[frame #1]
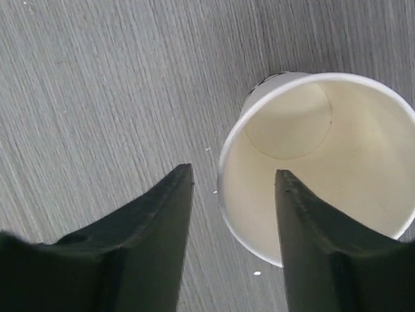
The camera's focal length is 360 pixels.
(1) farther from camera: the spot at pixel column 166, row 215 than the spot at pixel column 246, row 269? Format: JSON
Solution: {"answer": false}
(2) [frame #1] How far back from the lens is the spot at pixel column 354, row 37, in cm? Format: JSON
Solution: {"answer_cm": 22.1}
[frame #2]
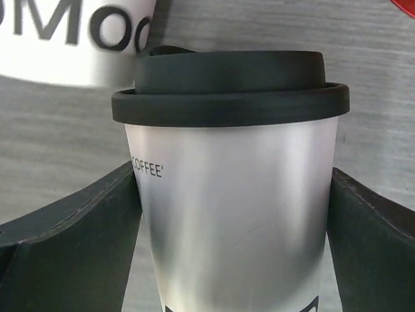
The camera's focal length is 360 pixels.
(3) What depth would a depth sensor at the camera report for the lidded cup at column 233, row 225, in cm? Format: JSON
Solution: {"answer_cm": 10.8}
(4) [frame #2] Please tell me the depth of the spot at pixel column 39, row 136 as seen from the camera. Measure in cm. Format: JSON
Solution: {"answer_cm": 20.4}
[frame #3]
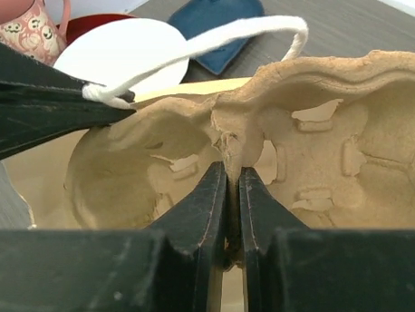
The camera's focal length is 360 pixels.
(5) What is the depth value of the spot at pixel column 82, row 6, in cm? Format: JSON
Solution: {"answer_cm": 67.6}
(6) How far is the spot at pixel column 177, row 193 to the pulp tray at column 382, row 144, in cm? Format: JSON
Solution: {"answer_cm": 10.6}
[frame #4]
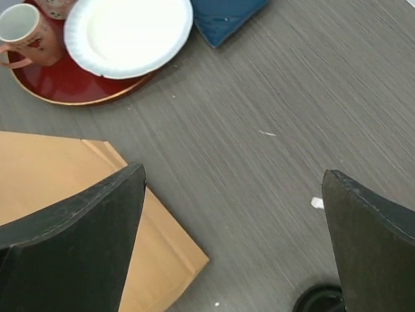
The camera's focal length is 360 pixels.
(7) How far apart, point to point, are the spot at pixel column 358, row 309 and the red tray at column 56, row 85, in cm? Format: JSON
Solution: {"answer_cm": 59.0}
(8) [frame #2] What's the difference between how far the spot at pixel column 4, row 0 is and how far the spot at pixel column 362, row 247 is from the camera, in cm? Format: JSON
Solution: {"answer_cm": 2.9}
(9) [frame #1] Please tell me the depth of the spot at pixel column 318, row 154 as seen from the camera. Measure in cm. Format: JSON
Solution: {"answer_cm": 24.1}
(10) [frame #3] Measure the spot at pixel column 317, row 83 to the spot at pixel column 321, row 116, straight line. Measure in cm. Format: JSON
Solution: {"answer_cm": 3.6}
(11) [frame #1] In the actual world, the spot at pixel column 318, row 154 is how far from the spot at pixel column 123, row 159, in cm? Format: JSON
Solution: {"answer_cm": 13.9}
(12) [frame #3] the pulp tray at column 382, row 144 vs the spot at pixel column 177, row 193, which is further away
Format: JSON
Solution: {"answer": "spot at pixel column 177, row 193"}
